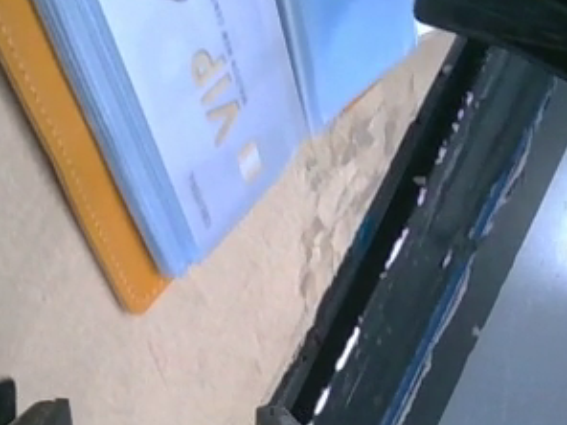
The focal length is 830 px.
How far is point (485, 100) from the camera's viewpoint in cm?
36.6

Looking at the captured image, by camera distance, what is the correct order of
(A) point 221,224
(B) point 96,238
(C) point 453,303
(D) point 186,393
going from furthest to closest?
(C) point 453,303, (D) point 186,393, (A) point 221,224, (B) point 96,238

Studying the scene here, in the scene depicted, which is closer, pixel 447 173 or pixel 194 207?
pixel 194 207

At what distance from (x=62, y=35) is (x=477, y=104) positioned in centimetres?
22.9

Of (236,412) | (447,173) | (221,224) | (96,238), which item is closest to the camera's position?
(96,238)

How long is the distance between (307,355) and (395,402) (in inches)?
3.03

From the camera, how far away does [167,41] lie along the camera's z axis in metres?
0.196

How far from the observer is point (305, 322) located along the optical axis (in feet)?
0.998

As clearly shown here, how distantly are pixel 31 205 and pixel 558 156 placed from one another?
1.063ft

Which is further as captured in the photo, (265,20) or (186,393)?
(186,393)

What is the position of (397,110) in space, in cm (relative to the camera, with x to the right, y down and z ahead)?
(4.2, -3.8, 31.8)

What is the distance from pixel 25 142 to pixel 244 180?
0.068 m

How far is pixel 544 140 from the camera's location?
42.1 cm

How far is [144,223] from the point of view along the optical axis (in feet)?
0.682

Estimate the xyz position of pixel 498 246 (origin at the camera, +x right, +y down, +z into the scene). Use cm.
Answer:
(10.4, 1.7, 41.2)

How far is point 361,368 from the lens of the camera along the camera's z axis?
340mm

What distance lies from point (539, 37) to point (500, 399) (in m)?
0.294

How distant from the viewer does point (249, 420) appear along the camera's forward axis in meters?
0.292

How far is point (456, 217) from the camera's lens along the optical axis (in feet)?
1.217

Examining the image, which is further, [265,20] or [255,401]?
[255,401]

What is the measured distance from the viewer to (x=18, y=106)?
0.182 metres

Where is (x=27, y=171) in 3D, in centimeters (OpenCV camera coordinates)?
(-6.0, -1.0, 18.8)

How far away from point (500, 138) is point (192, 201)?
20.8cm
